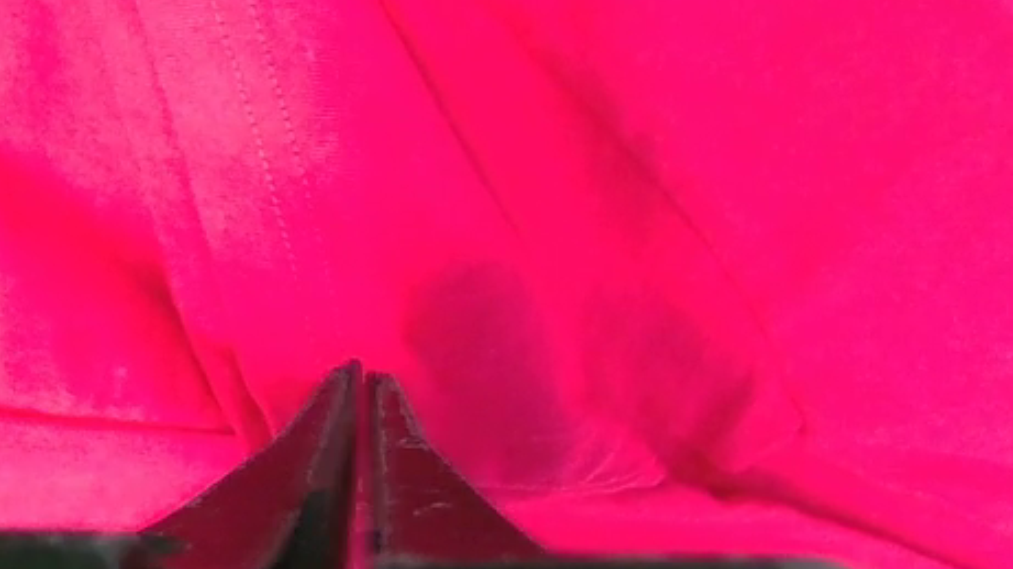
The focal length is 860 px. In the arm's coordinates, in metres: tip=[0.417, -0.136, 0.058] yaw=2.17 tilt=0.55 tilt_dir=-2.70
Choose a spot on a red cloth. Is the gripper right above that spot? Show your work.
Red cloth: at (642, 104)
Going straight down, the gripper lands at: (356, 331)
Error right in the image ≈ 0.059 m
Error up in the image ≈ 0.043 m
Image right, in the arm's axes = (cos(yaw), sin(yaw)) = (cos(2.17), sin(2.17)) = (-0.564, 0.826)
Image up, in the arm's axes = (-sin(yaw), cos(yaw)) = (-0.826, -0.564)
Move = error right · image right + error up · image up = 0.059 · (-0.564, 0.826) + 0.043 · (-0.826, -0.564) = (-0.069, 0.024) m
Target = tip + move = (0.417, -0.136) + (-0.069, 0.024) = (0.348, -0.112) m
Length of the move = √((-0.069)² + 0.024²) = 0.073 m
Lined up (within 0.02 m)? 0.073 ≥ 0.02, so no
